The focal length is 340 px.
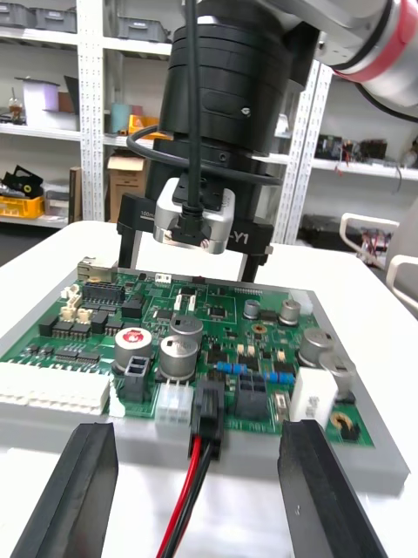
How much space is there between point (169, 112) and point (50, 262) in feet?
1.503

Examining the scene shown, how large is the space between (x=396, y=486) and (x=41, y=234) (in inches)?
103.30

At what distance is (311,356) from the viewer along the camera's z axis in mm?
183

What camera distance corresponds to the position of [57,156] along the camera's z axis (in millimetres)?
2467

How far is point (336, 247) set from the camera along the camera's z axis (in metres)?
2.349

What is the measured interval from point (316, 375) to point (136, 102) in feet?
8.629

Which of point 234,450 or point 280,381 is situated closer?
point 234,450

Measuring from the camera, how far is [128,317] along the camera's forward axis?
21.4 centimetres

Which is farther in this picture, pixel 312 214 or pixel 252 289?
pixel 312 214

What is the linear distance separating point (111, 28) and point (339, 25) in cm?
238.1

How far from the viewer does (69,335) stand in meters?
0.191

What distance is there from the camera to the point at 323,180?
8.492 ft

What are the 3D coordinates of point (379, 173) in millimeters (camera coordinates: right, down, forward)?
(1185, -717, 2321)

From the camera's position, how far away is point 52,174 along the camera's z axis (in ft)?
8.287

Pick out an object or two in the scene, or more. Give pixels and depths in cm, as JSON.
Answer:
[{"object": "green circuit board", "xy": [52, 348], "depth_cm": 17.9}]

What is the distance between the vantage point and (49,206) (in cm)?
244.9

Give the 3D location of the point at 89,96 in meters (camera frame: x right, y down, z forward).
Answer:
(-0.720, -1.119, 2.087)

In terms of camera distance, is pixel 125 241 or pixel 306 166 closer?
pixel 125 241
